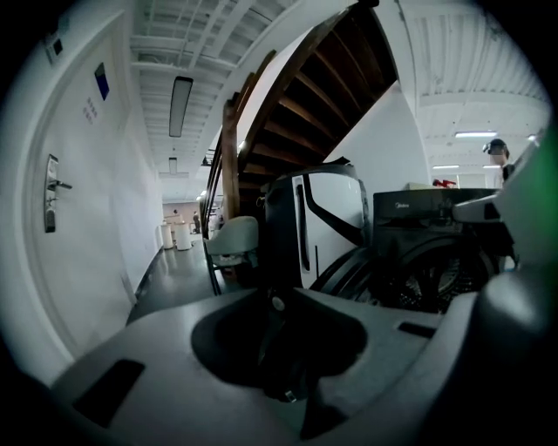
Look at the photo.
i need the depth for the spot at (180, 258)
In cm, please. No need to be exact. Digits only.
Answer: 249
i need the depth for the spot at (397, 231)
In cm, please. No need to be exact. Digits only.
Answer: 37
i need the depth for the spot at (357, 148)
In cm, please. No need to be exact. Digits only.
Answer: 154
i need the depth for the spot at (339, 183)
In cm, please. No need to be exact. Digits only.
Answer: 67
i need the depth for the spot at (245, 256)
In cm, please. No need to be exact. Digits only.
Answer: 107
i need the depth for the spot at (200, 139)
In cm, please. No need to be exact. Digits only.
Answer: 235
